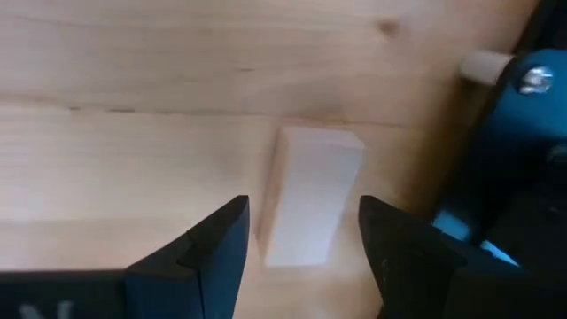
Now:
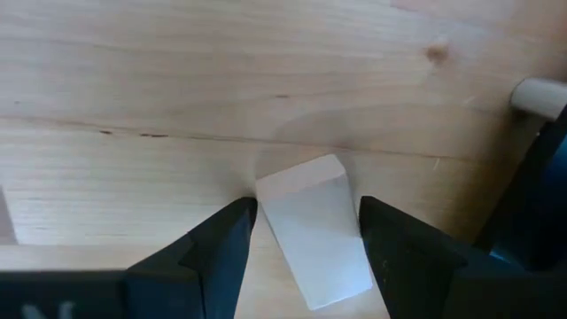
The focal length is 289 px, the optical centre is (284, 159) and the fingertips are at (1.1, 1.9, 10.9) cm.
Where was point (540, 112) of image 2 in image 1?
[483, 81]
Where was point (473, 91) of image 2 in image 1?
[424, 62]
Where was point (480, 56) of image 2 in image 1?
[429, 28]
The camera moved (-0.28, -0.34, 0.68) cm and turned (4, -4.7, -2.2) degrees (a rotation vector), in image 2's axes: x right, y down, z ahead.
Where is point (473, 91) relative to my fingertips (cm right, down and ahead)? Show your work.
Match in image 1: (424, 62)
Lens distortion: small
With the camera's turn undone = (424, 62) rotated by (-4, 4.7, 2.2) degrees = (455, 86)
Parallax in x = 455 - 473 = -18 px
Pixels from centre = 455 - 284 = 171 px
Depth = (focal length · move right - pixels from centre · move ahead) / parallax = (289 · (-0.28) - 171 · 0.68) / (-18) = (-80.92 - 116.28) / (-18) = -197.2 / (-18) = 11.0 cm
Right of the camera = (x - centre x) · depth / focal length = (473 - 284) · 11.0 / 289 = 7.2 cm
Down from the camera = (y - centre y) · depth / focal length = (91 - 159) · 11.0 / 289 = -2.6 cm
Offset = (right, down, depth) - fingertips = (7.2, -2.6, 11.0) - (1.1, 1.9, 10.9) = (6.1, -4.5, 0.1) cm
If I closed now, would that point be between the fingertips? no
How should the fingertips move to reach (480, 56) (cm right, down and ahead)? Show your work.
Match in image 1: (429, 28)
Lens distortion: small
With the camera's turn undone = (429, 28) rotated by (-4, 4.7, 2.2) degrees = (460, 52)
Parallax in x = 460 - 480 = -20 px
Pixels from centre = 460 - 284 = 176 px
Depth = (focal length · move right - pixels from centre · move ahead) / parallax = (289 · (-0.28) - 176 · 0.68) / (-20) = (-80.92 - 119.68) / (-20) = -200.6 / (-20) = 10.0 cm
Right of the camera ≈ 6.9 cm
Down from the camera ≈ -3.7 cm
Offset = (right, down, depth) - fingertips = (6.9, -3.7, 10.0) - (1.1, 1.9, 10.9) = (5.8, -5.6, -0.9) cm
If I closed now, would that point be between the fingertips? no
